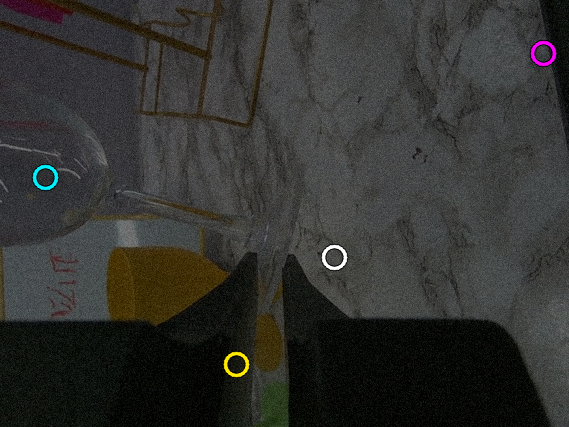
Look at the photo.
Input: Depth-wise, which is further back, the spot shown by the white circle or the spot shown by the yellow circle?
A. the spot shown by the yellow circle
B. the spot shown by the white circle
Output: B. the spot shown by the white circle
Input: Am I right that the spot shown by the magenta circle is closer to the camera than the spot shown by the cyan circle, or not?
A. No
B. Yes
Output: A. No
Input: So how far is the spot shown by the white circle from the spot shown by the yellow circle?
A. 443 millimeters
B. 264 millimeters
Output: B. 264 millimeters
